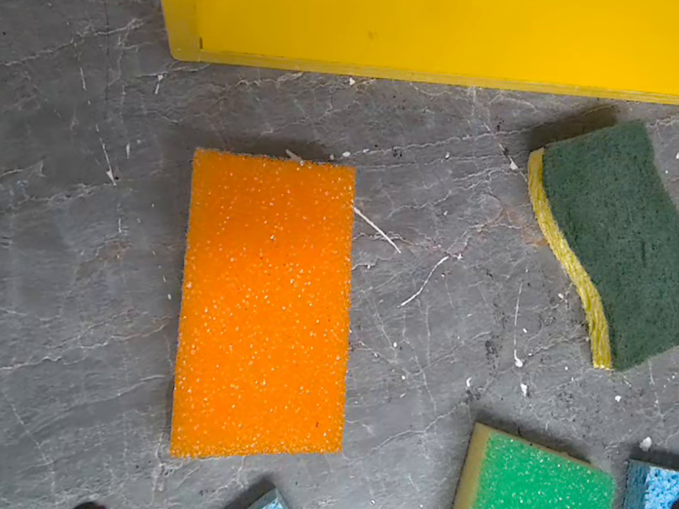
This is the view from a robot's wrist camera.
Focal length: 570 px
Query: From this photo, how wide is the orange sponge at 259,398?
1: 2.6 inches
2: 5.2 inches
3: 10.4 inches
Result: 1
Query: what is distance of the orange sponge at 259,398 to the camera
1: 6.0 inches
2: 8.9 inches
3: 13.4 inches
Result: 2
